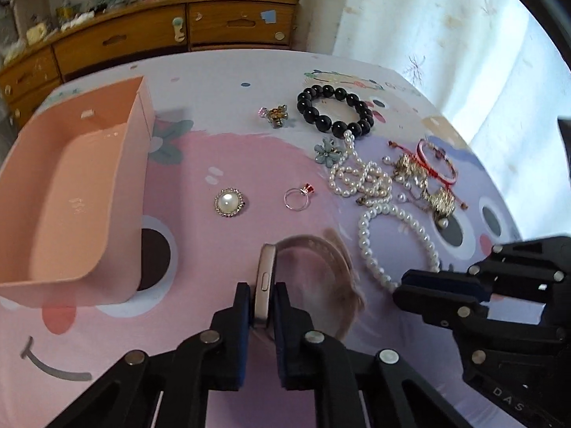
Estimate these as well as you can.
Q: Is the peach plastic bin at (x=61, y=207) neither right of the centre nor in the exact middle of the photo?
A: yes
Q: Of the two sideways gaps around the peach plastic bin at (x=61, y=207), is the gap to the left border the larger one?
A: no
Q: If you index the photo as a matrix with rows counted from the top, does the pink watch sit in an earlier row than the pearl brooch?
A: no
